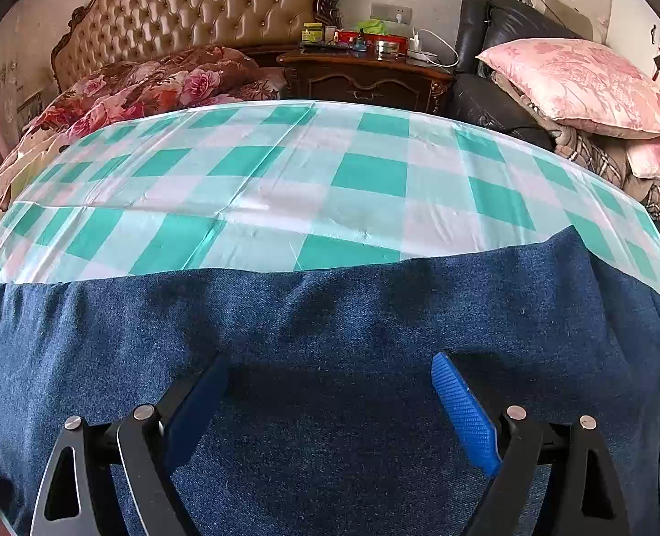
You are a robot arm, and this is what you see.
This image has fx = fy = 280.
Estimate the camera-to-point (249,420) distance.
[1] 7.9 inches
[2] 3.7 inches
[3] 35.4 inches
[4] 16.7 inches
[2]
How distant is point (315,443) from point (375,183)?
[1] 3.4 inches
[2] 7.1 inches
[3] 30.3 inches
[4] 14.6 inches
[2]
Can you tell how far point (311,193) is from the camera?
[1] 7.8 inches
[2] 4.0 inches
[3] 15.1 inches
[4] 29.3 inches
[1]
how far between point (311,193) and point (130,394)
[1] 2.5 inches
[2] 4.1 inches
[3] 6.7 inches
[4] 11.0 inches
[3]
